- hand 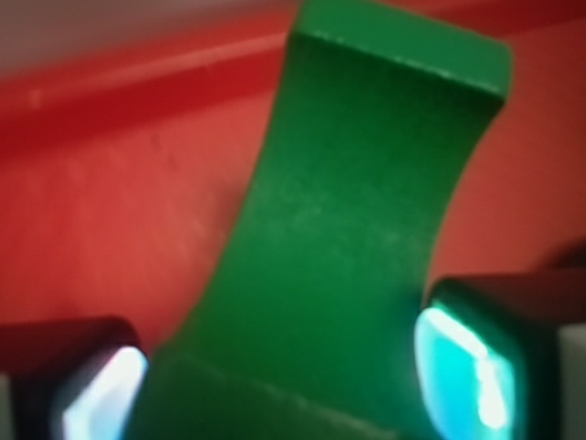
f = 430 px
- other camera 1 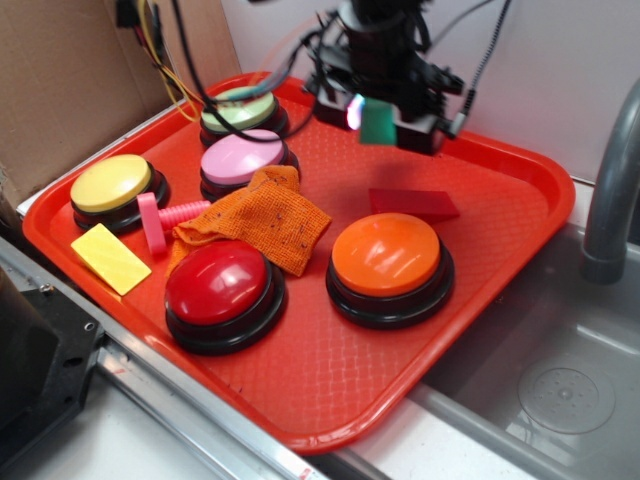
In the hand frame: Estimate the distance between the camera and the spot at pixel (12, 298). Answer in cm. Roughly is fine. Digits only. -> 12
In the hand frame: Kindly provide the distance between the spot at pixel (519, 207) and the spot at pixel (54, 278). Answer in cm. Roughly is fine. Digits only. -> 15
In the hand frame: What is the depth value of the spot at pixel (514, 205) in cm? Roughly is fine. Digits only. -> 15
